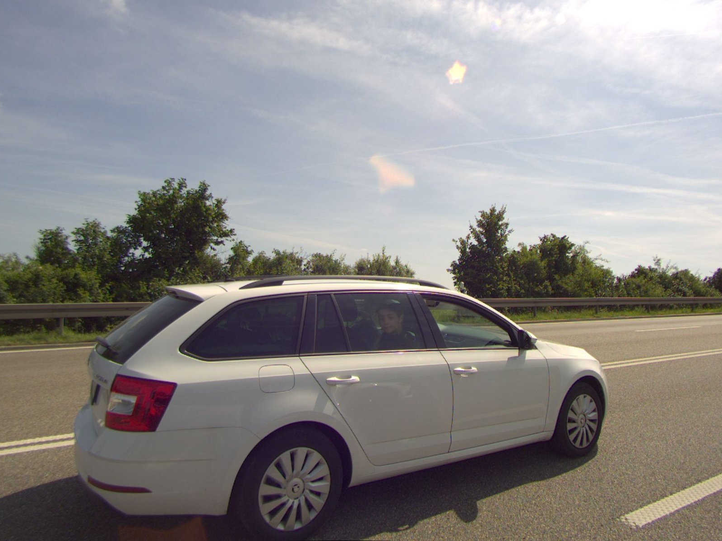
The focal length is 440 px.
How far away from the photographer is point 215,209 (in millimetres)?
15222

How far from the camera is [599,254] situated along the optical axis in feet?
84.3

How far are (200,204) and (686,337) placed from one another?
14.4 metres

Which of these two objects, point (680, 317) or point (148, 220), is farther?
point (680, 317)

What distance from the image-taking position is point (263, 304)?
104 inches

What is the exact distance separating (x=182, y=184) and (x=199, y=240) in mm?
1860

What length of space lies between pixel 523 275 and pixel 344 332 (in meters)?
20.1

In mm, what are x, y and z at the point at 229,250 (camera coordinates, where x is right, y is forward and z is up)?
(-4461, 14869, 643)

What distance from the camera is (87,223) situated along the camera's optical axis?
13185mm

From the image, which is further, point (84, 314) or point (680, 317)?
point (680, 317)

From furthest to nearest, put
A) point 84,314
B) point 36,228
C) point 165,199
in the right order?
point 165,199
point 36,228
point 84,314

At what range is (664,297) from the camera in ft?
74.0

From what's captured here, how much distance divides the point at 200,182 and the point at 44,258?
16.4ft

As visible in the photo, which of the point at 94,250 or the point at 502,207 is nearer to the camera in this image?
the point at 94,250

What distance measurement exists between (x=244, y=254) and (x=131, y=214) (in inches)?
155

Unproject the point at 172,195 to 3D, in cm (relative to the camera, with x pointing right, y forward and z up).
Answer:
(-625, 1452, 237)

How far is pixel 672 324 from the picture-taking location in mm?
15389

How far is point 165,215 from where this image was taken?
14.4 metres

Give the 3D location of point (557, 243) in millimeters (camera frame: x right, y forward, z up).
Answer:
(10374, 23883, 1356)

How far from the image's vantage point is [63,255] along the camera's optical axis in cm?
1273

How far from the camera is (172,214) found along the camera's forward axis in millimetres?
14687

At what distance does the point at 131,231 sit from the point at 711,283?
3628 centimetres

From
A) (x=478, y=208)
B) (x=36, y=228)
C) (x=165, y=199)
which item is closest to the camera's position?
(x=36, y=228)
